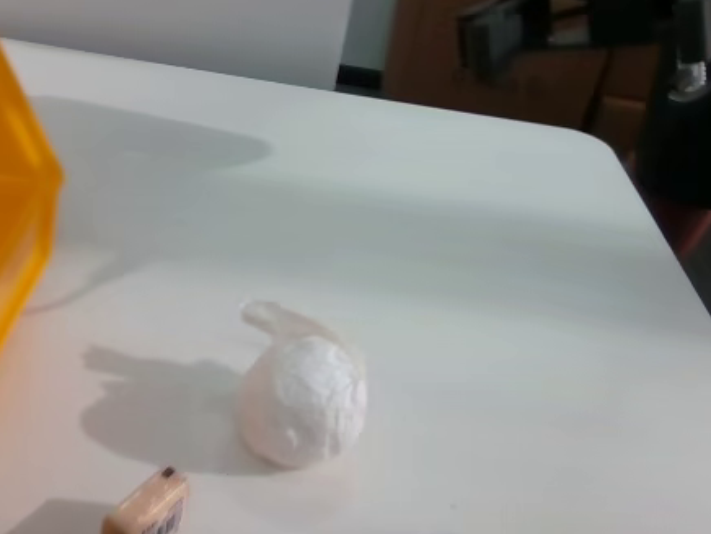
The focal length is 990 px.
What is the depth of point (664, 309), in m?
0.519
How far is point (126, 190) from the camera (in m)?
0.556
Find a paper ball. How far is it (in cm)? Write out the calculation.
Position in the image: (305, 404)
Endpoints: (297, 469), (307, 318)
Apparent span = √((307 − 297)² + (469 − 318)²) = 151 px
True span ≈ 5.8 cm
Depth = focal length × true span / apparent span = 990 × 5.8 / 151 = 38.0 cm
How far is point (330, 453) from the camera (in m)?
0.368
